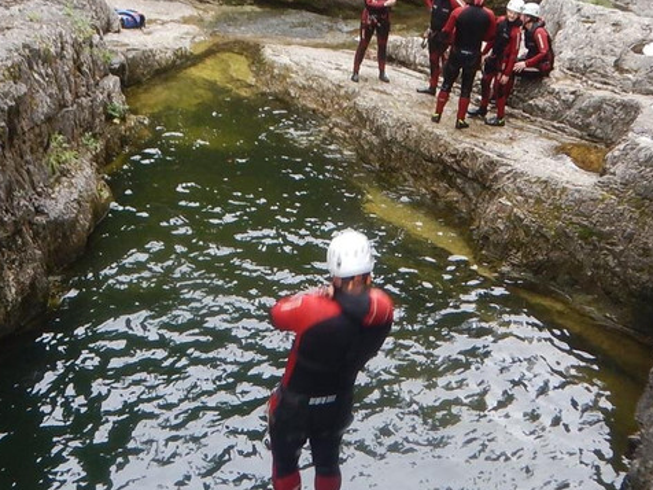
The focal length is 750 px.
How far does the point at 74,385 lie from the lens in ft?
23.9

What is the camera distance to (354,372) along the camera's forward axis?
5737 mm

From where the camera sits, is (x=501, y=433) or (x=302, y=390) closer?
(x=302, y=390)

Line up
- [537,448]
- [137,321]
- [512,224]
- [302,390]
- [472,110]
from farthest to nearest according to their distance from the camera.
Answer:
[472,110]
[512,224]
[137,321]
[537,448]
[302,390]

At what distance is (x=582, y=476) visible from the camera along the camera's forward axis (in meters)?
6.68

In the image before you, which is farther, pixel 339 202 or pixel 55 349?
pixel 339 202

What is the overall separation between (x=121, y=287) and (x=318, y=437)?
3869mm

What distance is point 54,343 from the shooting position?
25.8ft

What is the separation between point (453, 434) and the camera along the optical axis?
7.01 metres

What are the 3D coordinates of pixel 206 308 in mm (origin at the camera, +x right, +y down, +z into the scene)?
(-1368, 733, 8494)

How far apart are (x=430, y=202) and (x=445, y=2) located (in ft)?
10.2

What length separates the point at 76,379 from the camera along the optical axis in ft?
24.1

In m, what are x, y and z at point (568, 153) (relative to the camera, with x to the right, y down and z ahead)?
(3.60, -1.34, 11.38)

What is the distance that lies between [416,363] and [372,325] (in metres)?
2.63

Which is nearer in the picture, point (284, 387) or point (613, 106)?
point (284, 387)

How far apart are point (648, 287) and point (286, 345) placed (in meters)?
4.37

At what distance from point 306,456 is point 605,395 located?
325cm

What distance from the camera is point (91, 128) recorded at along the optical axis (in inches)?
425

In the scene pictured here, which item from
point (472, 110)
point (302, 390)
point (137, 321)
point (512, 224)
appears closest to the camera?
point (302, 390)

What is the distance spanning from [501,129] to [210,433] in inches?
295

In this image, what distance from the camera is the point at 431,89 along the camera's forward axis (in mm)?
13146

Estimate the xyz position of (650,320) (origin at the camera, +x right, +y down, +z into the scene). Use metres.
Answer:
(3.83, 0.91, 8.90)

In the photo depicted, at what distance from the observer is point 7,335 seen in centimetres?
783
